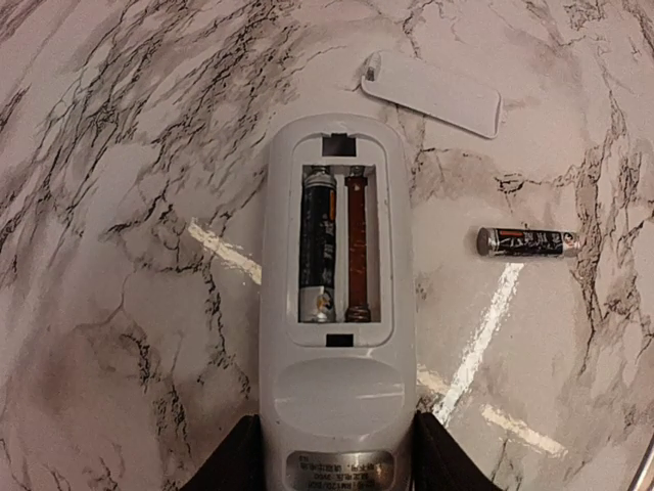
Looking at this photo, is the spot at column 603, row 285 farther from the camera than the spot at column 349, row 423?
yes
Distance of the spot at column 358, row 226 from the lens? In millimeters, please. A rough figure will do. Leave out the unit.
94
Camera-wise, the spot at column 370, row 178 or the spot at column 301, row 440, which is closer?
spot at column 301, row 440
